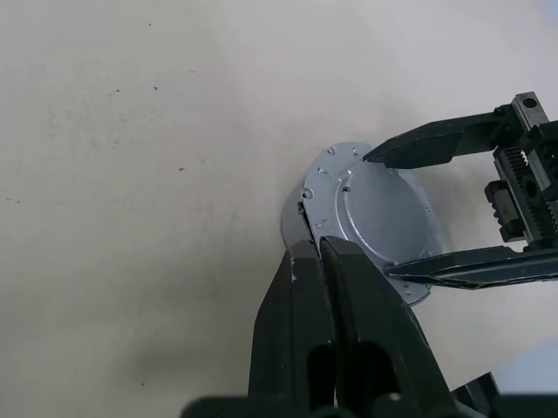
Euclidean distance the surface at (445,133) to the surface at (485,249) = 0.062 m
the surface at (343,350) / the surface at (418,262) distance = 0.103 m
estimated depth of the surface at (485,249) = 0.152 m
